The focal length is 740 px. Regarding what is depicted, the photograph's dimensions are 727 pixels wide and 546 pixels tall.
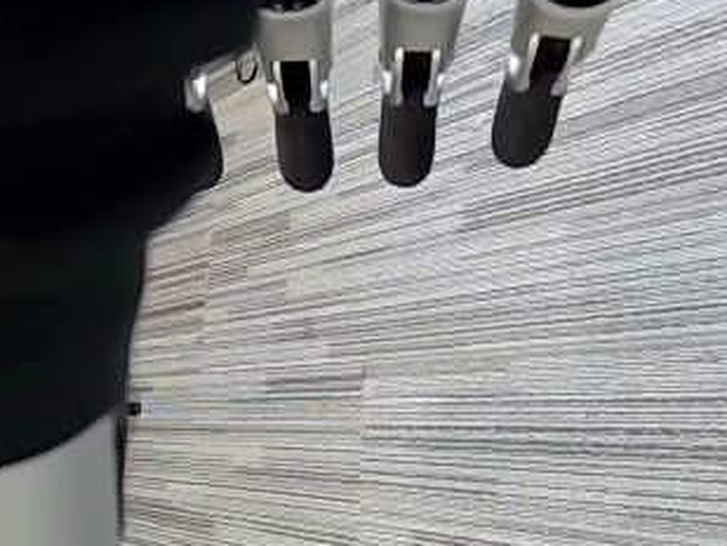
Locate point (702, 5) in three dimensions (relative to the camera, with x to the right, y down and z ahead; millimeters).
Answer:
(299, -237, 730)

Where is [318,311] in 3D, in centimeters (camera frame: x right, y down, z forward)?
(-6.0, 5.2, 98.6)

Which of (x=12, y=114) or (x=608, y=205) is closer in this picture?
(x=12, y=114)

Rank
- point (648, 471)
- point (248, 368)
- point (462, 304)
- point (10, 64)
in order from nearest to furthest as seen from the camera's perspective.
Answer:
1. point (10, 64)
2. point (648, 471)
3. point (462, 304)
4. point (248, 368)

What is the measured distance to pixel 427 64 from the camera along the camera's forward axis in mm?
147

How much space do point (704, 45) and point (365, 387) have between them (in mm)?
487

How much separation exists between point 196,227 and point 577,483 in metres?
0.754

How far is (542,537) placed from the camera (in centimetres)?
72.2

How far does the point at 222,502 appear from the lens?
1043 mm

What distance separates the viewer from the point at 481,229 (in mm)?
840

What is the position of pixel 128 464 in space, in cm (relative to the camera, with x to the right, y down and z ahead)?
(-40.8, 33.4, 123.3)

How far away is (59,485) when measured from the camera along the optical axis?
0.063 meters

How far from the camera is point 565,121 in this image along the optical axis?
2.623 feet

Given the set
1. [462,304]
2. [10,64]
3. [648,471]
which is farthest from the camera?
[462,304]

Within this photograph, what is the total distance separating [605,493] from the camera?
69.3 centimetres

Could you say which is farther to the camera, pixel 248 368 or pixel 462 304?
pixel 248 368

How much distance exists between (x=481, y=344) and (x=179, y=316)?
0.589m

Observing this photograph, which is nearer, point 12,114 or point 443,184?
point 12,114

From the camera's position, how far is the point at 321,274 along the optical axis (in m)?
0.997

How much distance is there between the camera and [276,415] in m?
1.003

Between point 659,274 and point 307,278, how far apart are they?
0.459 meters

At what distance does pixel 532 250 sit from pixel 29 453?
2.495 feet

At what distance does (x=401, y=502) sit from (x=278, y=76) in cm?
75.2
